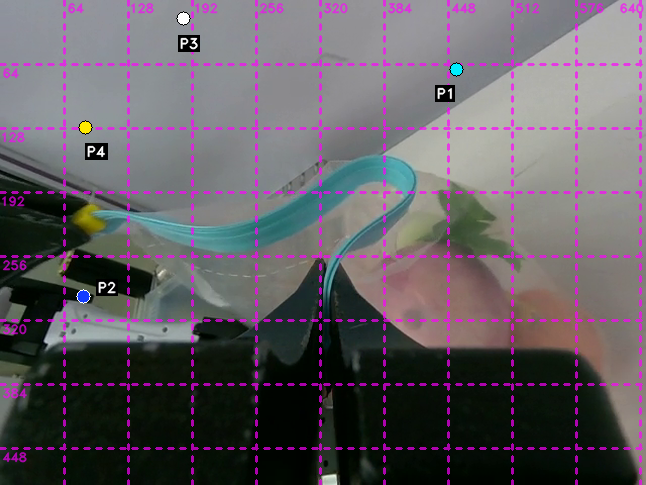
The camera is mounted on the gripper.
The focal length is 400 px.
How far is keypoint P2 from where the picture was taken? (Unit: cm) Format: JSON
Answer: {"estimate_cm": 46.9}
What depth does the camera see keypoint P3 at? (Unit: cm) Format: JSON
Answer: {"estimate_cm": 40.7}
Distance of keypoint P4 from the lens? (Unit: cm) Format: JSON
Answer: {"estimate_cm": 51.3}
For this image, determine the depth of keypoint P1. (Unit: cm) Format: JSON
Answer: {"estimate_cm": 47.0}
